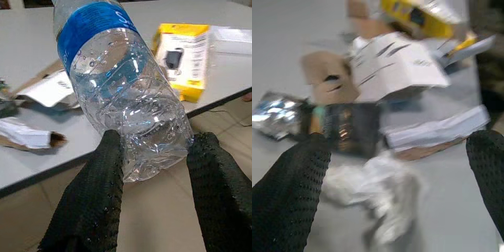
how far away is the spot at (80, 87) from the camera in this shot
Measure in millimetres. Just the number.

120

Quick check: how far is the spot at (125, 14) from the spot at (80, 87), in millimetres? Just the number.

57

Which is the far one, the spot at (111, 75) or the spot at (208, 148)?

spot at (111, 75)

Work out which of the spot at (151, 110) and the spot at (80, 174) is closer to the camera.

spot at (80, 174)

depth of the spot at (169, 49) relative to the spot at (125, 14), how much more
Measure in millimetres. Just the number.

259

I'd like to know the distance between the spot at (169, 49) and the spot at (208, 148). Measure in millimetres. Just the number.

350

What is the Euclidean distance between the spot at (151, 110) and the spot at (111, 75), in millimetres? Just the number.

29

